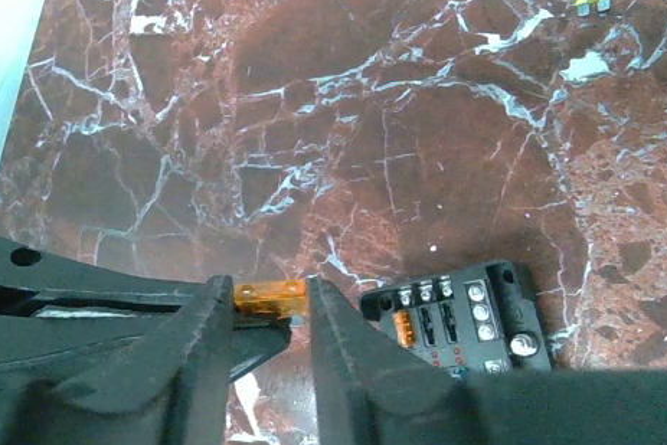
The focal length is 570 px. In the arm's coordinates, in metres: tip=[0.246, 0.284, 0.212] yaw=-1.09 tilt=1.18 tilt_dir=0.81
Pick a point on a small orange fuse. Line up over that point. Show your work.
Small orange fuse: pixel (275, 298)
Where the gripper would land: (255, 289)
Offset right in the picture ≈ 0.005 m
Offset up in the picture ≈ -0.003 m
Picture right, in the arm's axes = (cos(yaw), sin(yaw)) = (cos(-1.09), sin(-1.09)) = (0.462, -0.887)
Picture up, in the arm's axes = (-sin(yaw), cos(yaw)) = (0.887, 0.462)
Move = offset right · picture right + offset up · picture up = 0.005 · (0.462, -0.887) + (-0.003) · (0.887, 0.462) = (0.000, -0.006) m
New position = tip + move = (0.246, 0.284) + (0.000, -0.006) = (0.246, 0.278) m
Length of the move = √(0.000² + (-0.006)²) = 0.006 m
Lined up before moving (within 0.02 m)? 0.006 < 0.02, so yes
